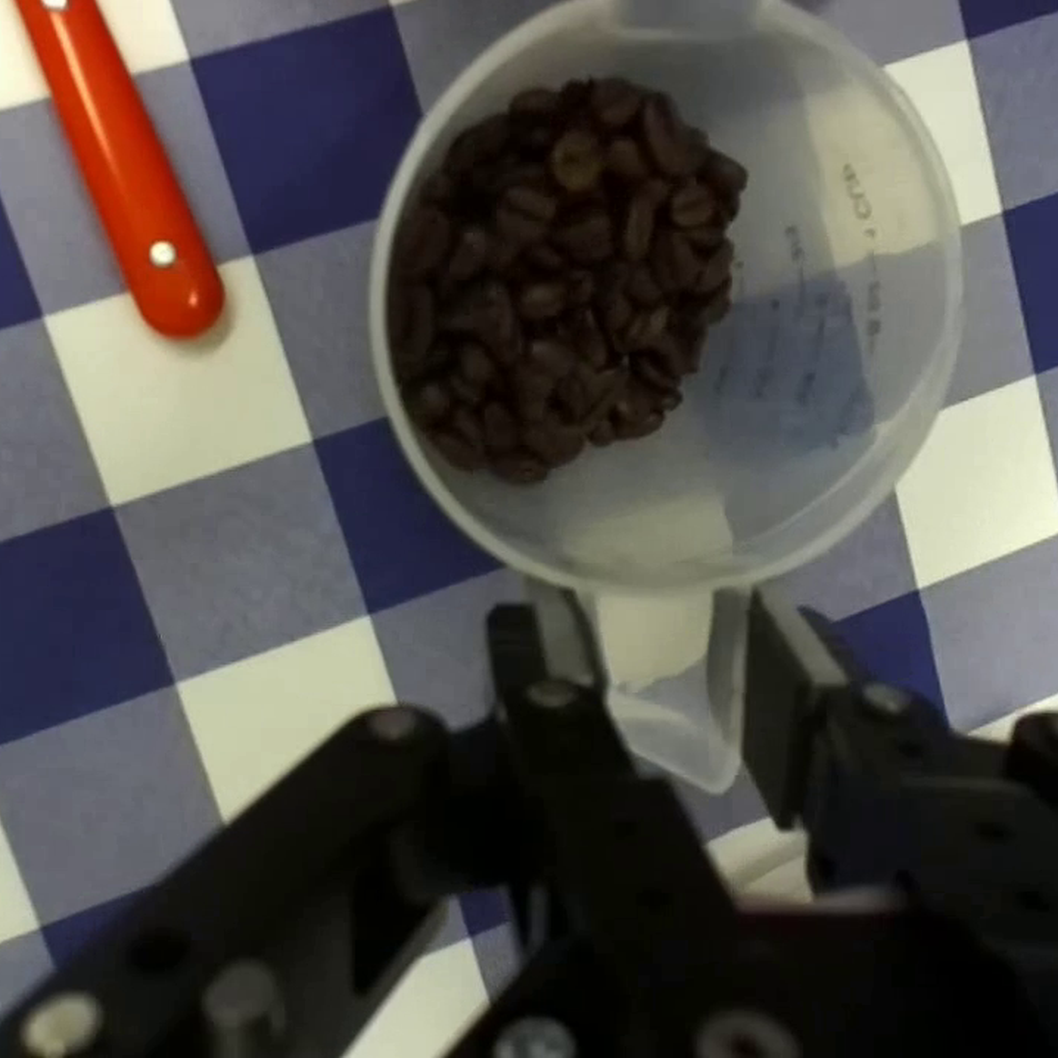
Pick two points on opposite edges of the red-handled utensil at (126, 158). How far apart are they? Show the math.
True size: about 1.7 cm
Edges: (81, 178), (161, 144)
Size in pixels = sqrt((161 - 81)^2 + (178 - 144)^2) = 87 px
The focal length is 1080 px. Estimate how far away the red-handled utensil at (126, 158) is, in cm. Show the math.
Depth = focal length * true size / size in pixels = 1080 * 1.7 / 87 = 21.1 cm
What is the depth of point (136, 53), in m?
0.221
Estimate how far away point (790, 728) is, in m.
0.134
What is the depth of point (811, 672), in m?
0.135
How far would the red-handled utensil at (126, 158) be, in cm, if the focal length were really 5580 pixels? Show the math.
Depth = focal length * true size / size in pixels = 5580 * 1.7 / 87 = 109.0 cm
